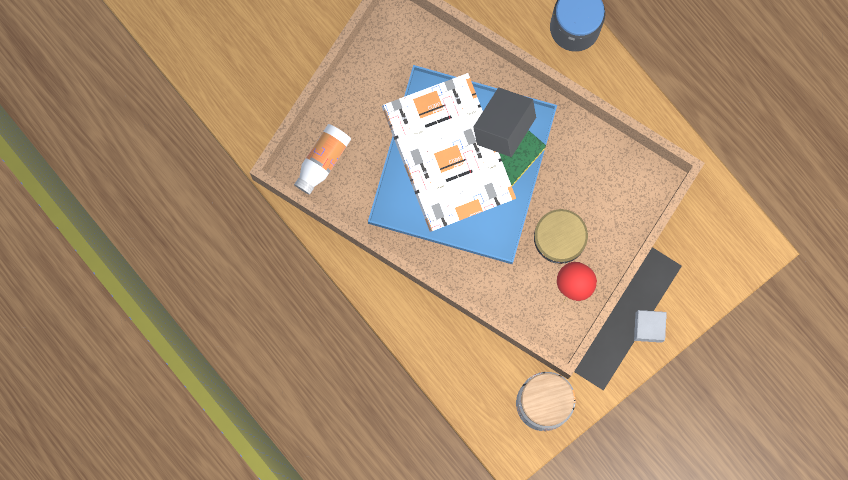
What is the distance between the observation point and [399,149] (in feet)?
11.55

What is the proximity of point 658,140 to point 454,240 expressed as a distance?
0.36 metres

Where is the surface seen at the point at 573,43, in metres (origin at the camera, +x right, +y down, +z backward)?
(0.239, -0.314, -3.574)

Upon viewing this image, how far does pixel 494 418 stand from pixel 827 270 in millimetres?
1103

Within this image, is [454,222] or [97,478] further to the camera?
[97,478]

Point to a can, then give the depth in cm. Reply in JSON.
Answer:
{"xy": [560, 236], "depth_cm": 355.8}

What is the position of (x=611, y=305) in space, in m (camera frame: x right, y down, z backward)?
(0.294, 0.103, -3.507)

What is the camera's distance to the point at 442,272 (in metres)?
3.58

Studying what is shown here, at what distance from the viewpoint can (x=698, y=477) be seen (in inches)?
170.90

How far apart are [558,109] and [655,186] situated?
7.89 inches

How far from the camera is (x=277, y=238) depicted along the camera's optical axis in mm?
4399

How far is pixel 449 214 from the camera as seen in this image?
3520mm

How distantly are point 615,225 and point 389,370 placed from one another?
900mm

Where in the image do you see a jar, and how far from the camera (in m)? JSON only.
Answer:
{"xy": [577, 23], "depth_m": 3.520}

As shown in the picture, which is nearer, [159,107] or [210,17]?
[210,17]

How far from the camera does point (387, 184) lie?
141.74 inches

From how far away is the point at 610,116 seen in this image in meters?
3.56

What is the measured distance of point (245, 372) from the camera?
14.316 feet
